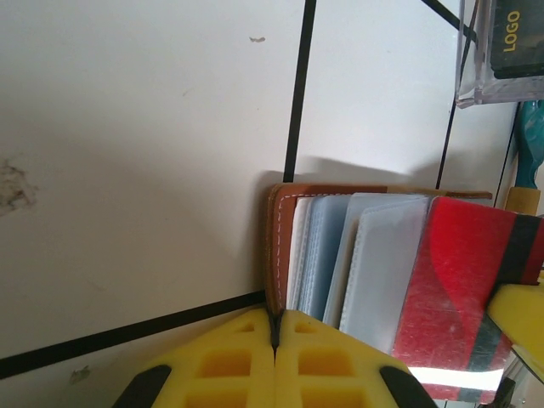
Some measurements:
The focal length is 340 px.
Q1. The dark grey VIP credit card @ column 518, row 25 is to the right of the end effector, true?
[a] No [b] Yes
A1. [b]

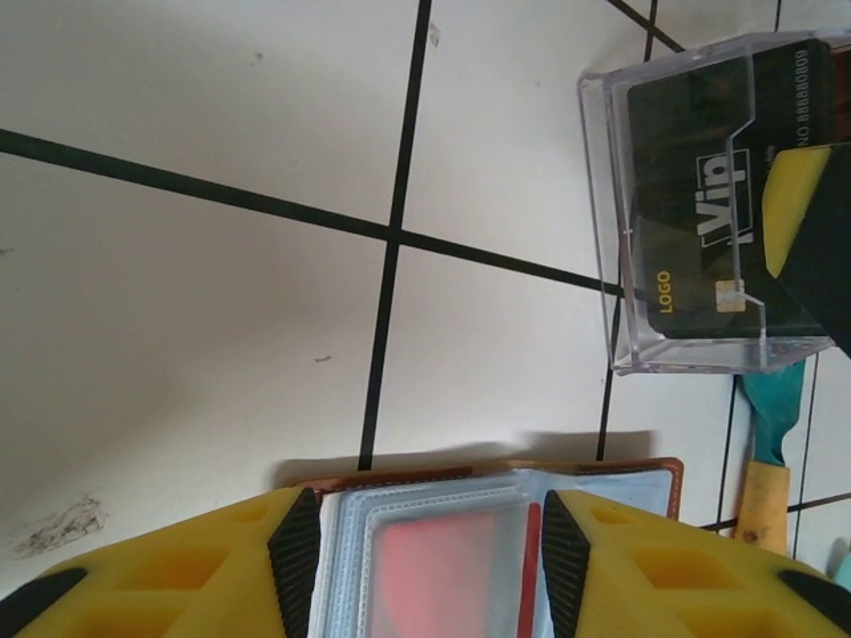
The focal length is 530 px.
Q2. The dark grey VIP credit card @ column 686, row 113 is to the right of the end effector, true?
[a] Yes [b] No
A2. [a]

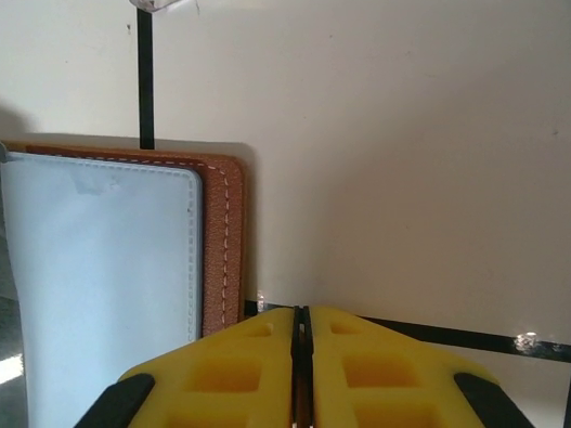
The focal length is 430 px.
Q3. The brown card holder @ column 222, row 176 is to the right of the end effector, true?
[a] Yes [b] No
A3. [b]

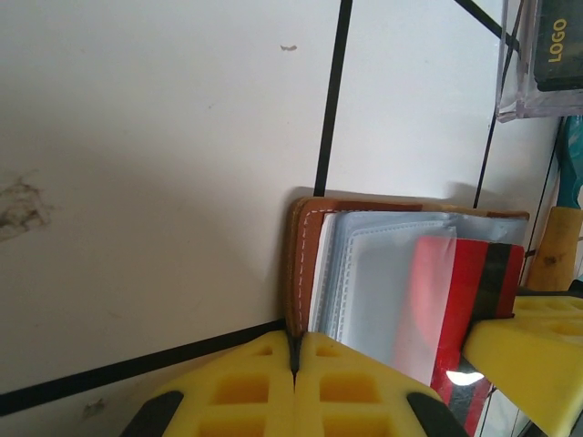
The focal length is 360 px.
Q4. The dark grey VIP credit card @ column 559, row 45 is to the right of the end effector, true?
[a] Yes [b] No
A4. [a]

